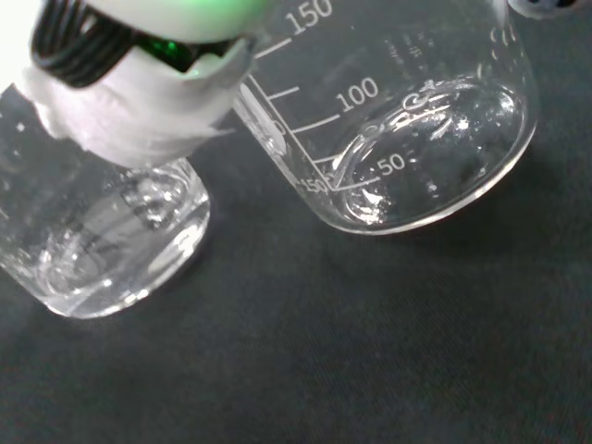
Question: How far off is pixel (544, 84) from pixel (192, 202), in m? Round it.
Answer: Around 0.11 m, point to point.

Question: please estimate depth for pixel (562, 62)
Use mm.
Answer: I'd say 172 mm.

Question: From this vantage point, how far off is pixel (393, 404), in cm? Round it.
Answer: Depth: 11 cm.

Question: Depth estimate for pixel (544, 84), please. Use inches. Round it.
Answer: Its depth is about 7 in.

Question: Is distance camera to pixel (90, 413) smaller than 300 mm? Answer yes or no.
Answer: Yes

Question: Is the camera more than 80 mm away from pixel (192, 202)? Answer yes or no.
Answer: Yes

